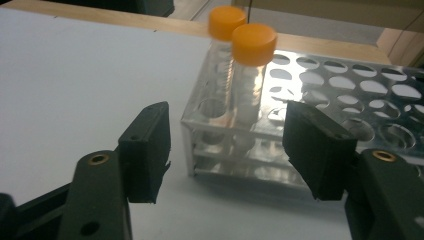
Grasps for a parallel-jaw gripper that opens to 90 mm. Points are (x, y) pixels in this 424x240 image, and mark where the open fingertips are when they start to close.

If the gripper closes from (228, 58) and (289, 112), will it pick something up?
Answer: Yes

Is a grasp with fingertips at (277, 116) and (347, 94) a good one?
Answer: No

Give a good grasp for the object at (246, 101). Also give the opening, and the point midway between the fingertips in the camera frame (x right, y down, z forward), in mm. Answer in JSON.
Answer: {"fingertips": [[218, 58], [285, 119]], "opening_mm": 60, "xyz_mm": [20, -19, 121]}

